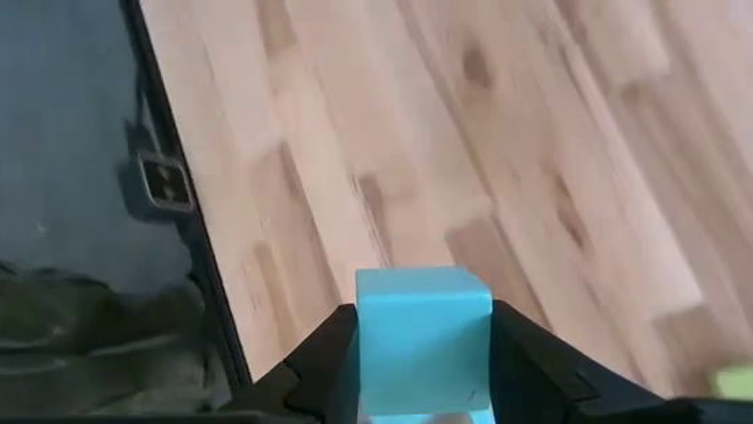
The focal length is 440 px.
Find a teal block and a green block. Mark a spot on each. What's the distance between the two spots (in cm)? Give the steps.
Teal block: at (424, 307), depth ≈ 9.4 cm
Green block: at (748, 382), depth ≈ 24.4 cm
Offset across the image ≈ 20.6 cm
Depth offset = 24.4 − 9.4 = 15.0 cm
Distance = √(offset across the image² + depth offset²) = √(20.6² + 15.0²) = 25.5 cm
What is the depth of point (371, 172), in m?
0.33
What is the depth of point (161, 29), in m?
0.41
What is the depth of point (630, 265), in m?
0.28
